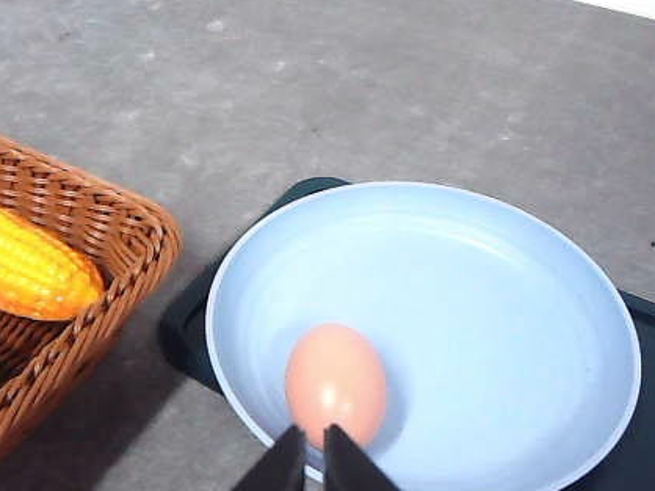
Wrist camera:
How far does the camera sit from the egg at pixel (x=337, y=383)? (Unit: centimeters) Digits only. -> 28.4
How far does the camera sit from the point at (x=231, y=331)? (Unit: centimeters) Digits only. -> 33.2
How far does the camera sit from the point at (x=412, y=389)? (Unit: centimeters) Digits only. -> 32.8
